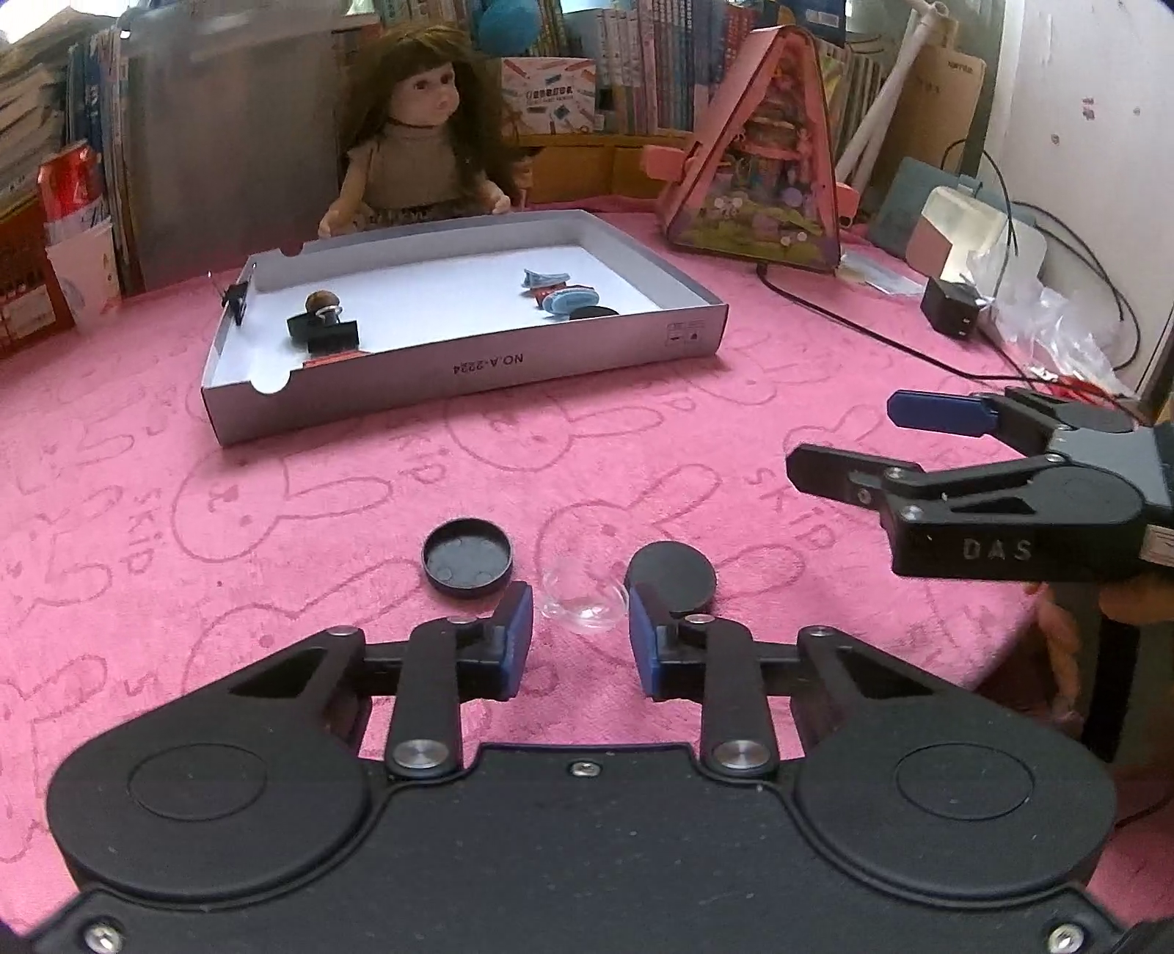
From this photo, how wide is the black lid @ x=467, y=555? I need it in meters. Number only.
0.034

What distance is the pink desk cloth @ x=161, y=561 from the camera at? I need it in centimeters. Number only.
18.0

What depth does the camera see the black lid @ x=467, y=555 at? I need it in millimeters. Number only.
201

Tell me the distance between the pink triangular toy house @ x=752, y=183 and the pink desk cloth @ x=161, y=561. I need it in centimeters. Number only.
54.7

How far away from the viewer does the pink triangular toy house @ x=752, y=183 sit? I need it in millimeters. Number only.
467

